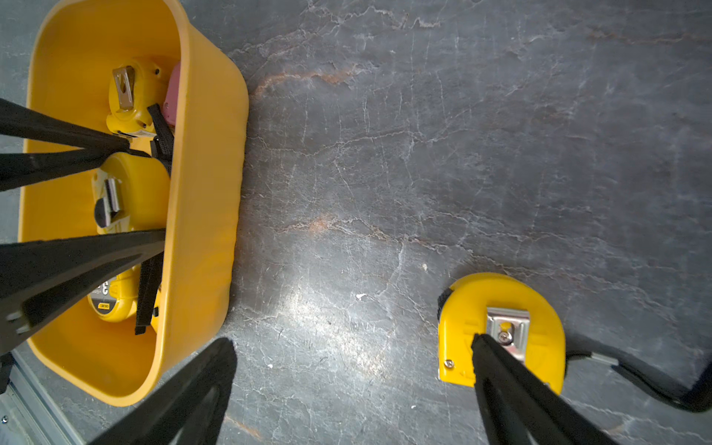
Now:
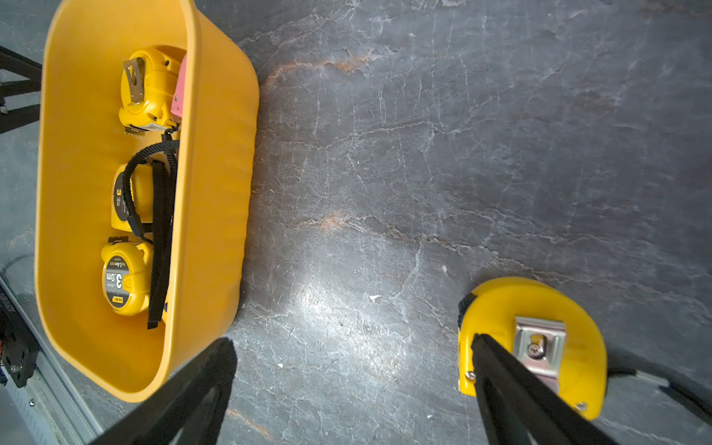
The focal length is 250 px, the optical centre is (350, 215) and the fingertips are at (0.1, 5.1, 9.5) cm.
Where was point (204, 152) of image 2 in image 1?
[196, 159]
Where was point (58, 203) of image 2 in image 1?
[41, 209]
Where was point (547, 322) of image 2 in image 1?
[514, 311]
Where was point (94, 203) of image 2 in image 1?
[78, 210]
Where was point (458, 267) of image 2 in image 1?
[437, 264]
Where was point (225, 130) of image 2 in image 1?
[216, 138]
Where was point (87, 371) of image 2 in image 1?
[72, 377]
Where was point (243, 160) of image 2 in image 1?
[232, 167]
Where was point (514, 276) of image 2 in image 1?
[487, 272]
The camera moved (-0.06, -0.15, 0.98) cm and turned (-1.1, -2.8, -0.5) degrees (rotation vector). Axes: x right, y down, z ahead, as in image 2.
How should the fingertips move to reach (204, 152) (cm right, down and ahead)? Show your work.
Match in image 1: (196, 159)
Lens distortion: small
Without the rotation = (196, 159) rotated by (1.1, 2.8, 0.5) degrees = (212, 154)
Shift in x = 212 - 204 = 8 px, too small to triangulate
Depth ≈ 15.0 cm
Right of the camera ≈ -8.8 cm
Down from the camera ≈ -3.5 cm
Offset = (right, down, depth) - fingertips = (-8.8, -3.5, 15.0) - (0.1, 5.1, 9.5) = (-8.9, -8.6, 5.5) cm
Between the fingers? no
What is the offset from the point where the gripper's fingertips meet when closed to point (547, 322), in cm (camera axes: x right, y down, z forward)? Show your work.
Match in image 1: (514, 311)
Lens distortion: small
Without the rotation = (514, 311) rotated by (1.1, 2.8, 0.5) degrees = (530, 310)
Shift in x = 530 - 547 = -17 px
Pixels from centre = 530 - 350 = 180 px
Depth = (focal length · move right - pixels from centre · move ahead) / shift = (250 · (-0.06) - 180 · 0.98) / (-17) = (-15 - 176.4) / (-17) = -191.4 / (-17) = 11.3 cm
Right of the camera ≈ 9.0 cm
Down from the camera ≈ 4.5 cm
Offset = (right, down, depth) - fingertips = (9.0, 4.5, 11.3) - (0.1, 5.1, 9.5) = (8.9, -0.6, 1.8) cm
Between the fingers? no
